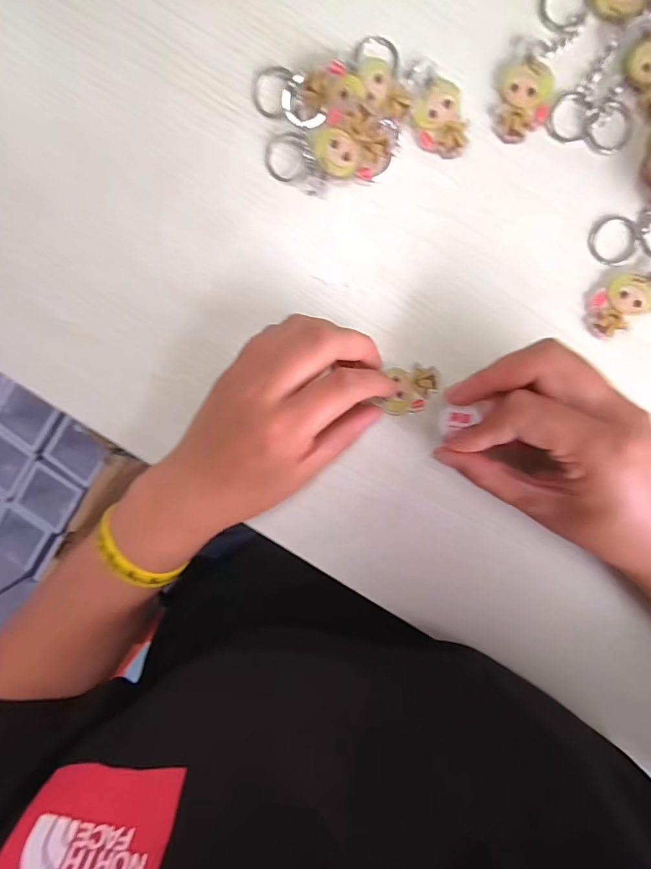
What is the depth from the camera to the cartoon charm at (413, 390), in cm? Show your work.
Edge pixels: (386, 374), (438, 375)
Physical span parallel to the image plane ≈ 3.1 cm
Span in the image = √((438 - 386)² + (375 - 374)²) = 52 px
Focal length ≈ 430 px
Depth = focal length · physical span / span in the image = 430 · 3.1 / 52 = 25.6 cm
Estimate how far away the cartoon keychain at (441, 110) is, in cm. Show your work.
Edge pixels: (430, 63), (430, 153)
Physical span parallel to the image plane ≈ 4.9 cm
Span in the image = 153 - 63 = 90 px
Depth = focal length · physical span / span in the image = 430 · 4.9 / 90 = 23.4 cm
